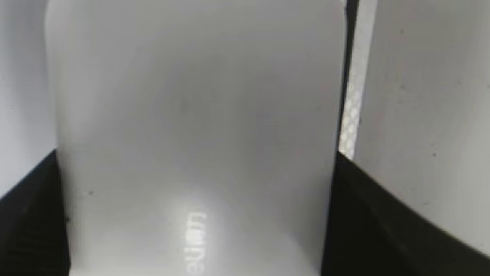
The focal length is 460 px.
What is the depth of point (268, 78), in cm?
9.8
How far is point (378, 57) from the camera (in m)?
0.138
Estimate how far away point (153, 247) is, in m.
0.108
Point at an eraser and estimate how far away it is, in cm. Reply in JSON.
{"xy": [197, 126], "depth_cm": 10.0}
